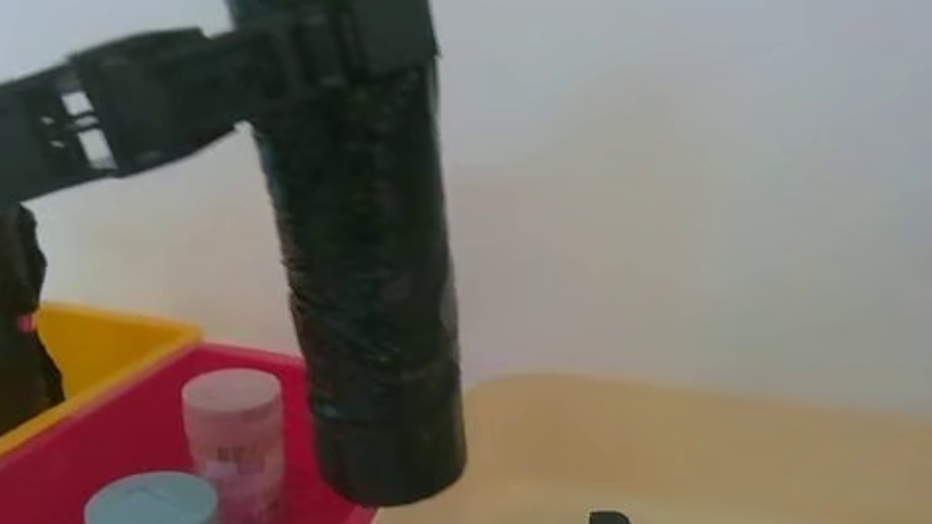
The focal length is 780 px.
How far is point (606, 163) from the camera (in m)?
0.451
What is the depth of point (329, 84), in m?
0.167
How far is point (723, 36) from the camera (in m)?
0.403
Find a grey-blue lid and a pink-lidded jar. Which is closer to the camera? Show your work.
Grey-blue lid: at (149, 521), depth ≈ 28.8 cm
Pink-lidded jar: at (232, 406), depth ≈ 37.7 cm
Compare the depths: 28.8 < 37.7
Closer to the camera: grey-blue lid
